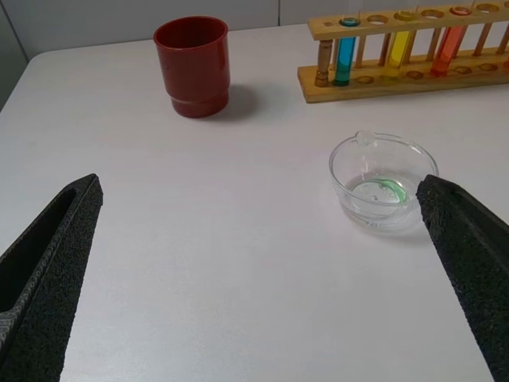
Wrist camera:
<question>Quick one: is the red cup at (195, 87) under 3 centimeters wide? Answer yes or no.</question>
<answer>no</answer>
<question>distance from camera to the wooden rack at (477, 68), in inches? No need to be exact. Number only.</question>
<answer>19</answer>
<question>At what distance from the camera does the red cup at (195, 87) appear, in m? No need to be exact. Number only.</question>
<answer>0.45</answer>
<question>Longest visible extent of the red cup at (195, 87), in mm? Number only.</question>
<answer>116</answer>
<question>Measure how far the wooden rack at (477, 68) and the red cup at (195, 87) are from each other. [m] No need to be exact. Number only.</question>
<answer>0.34</answer>
